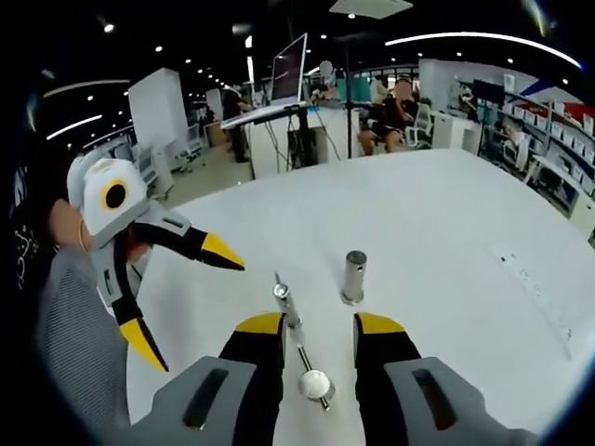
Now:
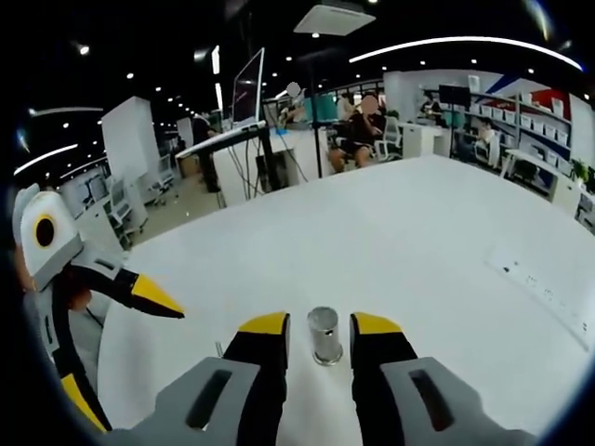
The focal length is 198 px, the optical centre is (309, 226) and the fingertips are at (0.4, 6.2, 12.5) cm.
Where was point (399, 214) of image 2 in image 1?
[419, 198]
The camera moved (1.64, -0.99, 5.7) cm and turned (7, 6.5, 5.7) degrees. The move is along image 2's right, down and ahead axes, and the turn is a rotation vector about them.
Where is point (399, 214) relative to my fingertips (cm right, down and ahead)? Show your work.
Same point in image 1: (419, 198)
Lens distortion: too large to triangulate
Estimated depth ≈ 32.8 cm
Right of the camera ≈ 16.0 cm
Down from the camera ≈ -2.3 cm
Offset = (right, down, depth) - fingertips = (16.0, -2.3, 32.8) - (0.4, 6.2, 12.5) = (15.6, -8.5, 20.3) cm
Is that point where the fingertips would close? no
